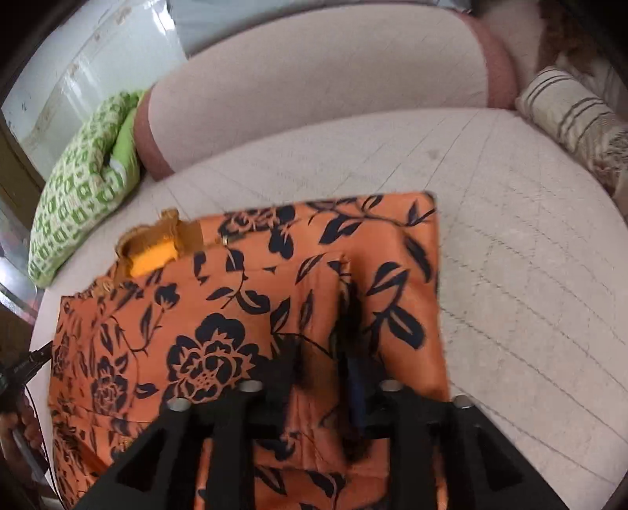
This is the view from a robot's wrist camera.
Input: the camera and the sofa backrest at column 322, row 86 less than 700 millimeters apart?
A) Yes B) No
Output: A
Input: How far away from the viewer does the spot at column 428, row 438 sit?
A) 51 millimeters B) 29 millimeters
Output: A
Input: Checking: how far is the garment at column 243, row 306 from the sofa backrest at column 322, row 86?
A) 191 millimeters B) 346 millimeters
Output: B
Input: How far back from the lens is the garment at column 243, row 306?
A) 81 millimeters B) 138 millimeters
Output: B
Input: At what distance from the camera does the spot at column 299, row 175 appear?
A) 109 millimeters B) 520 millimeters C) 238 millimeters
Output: C
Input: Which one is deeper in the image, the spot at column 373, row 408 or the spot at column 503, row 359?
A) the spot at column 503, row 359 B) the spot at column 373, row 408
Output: A
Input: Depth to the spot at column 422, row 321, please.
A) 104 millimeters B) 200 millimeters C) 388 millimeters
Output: A
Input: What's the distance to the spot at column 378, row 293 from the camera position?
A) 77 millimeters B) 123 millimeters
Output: B
